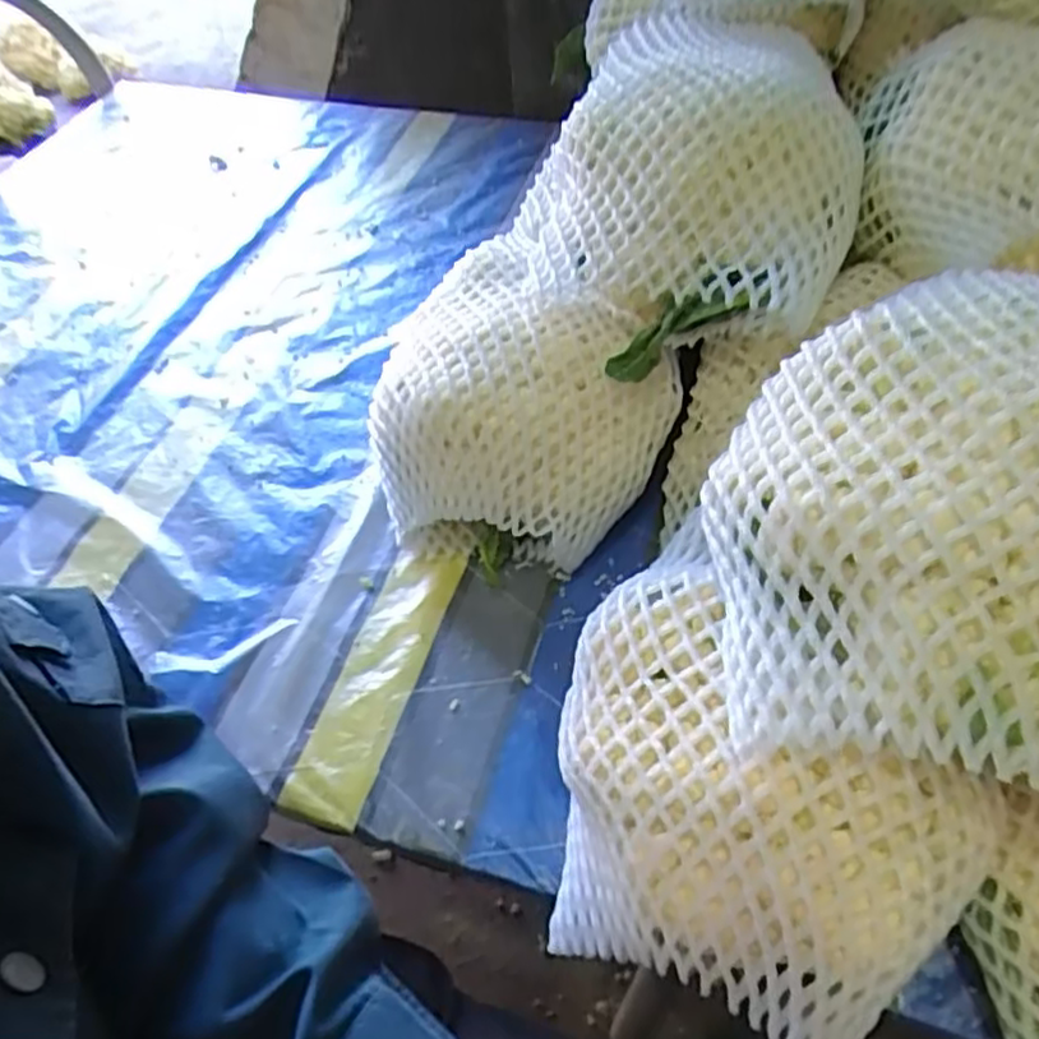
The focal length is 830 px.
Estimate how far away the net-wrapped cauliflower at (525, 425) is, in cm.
52.4
